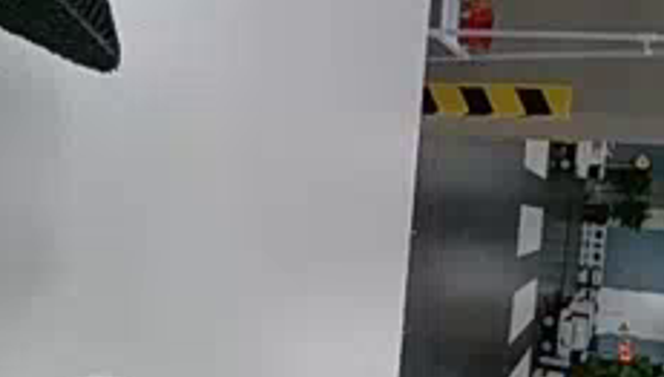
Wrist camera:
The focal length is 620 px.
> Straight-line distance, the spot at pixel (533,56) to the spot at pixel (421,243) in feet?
Around 5.2ft
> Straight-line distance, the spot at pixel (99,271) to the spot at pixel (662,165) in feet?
Around 40.3ft
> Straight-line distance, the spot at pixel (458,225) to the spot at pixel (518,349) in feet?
Around 11.7ft
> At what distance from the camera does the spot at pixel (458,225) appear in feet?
Around 13.4ft
